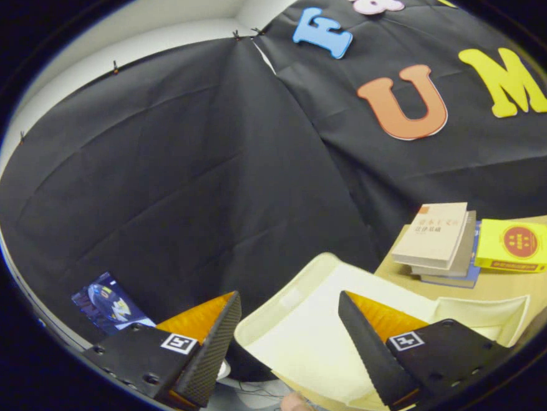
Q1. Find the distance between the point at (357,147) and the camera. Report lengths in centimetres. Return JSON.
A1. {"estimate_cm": 77.4}

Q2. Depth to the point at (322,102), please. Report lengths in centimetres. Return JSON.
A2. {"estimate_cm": 78.3}

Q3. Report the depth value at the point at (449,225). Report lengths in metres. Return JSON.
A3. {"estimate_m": 0.388}

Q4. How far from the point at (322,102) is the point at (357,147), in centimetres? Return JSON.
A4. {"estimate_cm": 28.7}

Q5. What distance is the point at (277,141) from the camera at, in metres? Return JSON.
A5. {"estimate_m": 0.841}

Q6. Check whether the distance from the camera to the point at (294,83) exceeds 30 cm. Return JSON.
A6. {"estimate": true}

